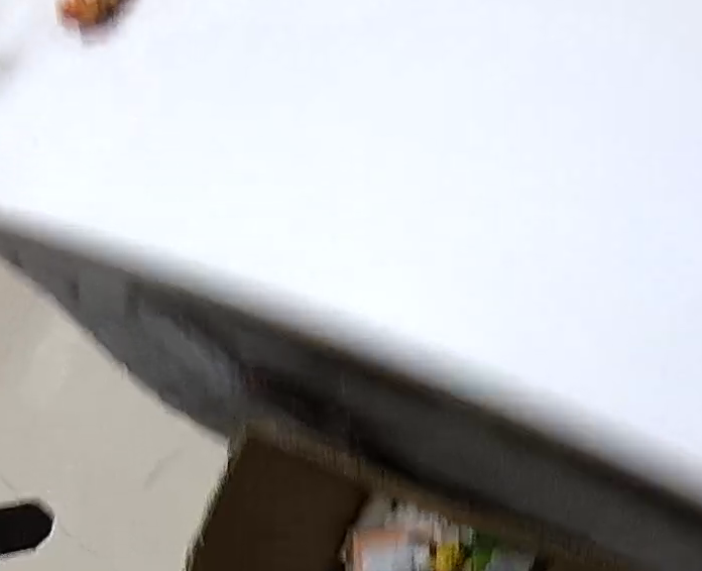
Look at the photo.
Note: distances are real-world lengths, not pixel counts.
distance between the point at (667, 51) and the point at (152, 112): 0.17 m.
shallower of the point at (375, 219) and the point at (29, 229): The point at (375, 219).
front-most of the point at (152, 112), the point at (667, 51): The point at (667, 51).
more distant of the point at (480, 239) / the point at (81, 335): The point at (81, 335).
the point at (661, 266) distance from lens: 0.13 m.
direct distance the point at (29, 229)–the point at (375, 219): 0.14 m.
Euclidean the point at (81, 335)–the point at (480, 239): 1.20 m.
